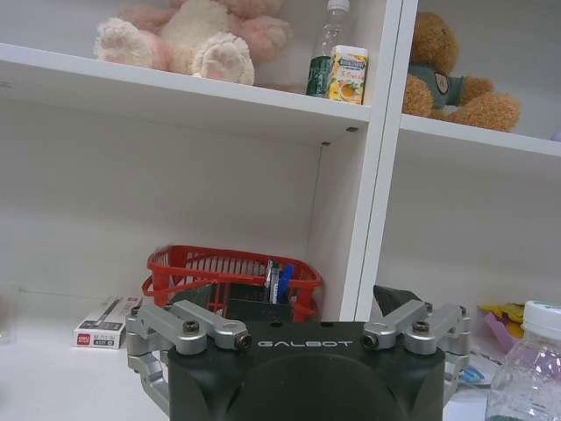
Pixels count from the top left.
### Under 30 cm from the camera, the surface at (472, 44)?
No

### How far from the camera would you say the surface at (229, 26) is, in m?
Roughly 0.494 m

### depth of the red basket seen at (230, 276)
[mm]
Roughly 441 mm

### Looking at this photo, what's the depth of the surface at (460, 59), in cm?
Roughly 65.6 cm

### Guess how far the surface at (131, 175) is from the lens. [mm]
Roughly 602 mm

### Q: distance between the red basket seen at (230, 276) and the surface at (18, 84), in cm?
Roughly 38.0 cm

